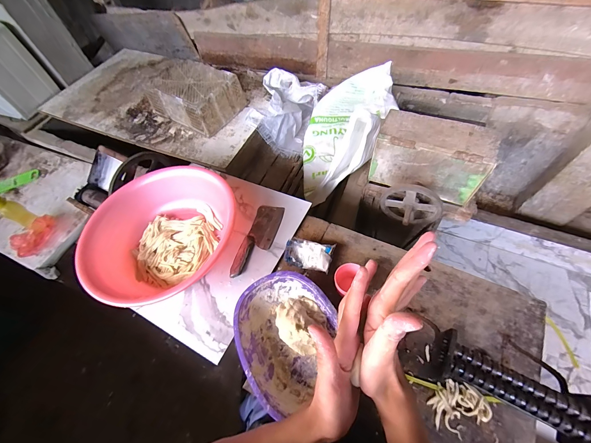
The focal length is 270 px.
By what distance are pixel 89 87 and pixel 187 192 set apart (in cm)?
165.3

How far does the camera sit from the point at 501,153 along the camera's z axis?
1.56m

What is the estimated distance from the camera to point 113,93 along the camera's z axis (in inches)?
71.49

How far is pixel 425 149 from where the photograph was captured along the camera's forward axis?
87.0 cm

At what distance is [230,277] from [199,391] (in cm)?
96.0

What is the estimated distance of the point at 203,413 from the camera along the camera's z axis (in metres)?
1.27

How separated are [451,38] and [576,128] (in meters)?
0.76

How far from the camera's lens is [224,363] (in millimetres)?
1383

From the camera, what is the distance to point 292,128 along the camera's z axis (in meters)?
1.55

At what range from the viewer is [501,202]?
1.78 metres

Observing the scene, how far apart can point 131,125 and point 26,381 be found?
1400 millimetres

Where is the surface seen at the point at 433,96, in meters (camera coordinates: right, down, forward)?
(0.744, -0.671, 1.477)

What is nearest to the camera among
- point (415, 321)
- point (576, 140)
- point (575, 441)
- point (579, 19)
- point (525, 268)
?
point (415, 321)

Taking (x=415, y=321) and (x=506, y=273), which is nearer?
(x=415, y=321)

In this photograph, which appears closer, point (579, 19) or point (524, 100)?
point (579, 19)

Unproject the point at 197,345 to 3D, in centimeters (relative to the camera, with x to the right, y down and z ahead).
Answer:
(-22.8, 29.0, 63.2)

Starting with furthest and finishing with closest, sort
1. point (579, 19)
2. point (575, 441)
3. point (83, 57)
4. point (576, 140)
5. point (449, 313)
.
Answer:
point (83, 57), point (576, 140), point (579, 19), point (449, 313), point (575, 441)

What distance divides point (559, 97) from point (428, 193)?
1088 mm

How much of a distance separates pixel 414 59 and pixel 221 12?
113.4 centimetres

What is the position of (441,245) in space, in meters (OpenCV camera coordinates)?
(0.866, 0.141, 1.624)

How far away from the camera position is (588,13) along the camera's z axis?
1.09 metres

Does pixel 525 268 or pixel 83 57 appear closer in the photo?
pixel 525 268

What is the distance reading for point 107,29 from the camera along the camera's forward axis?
2054 mm
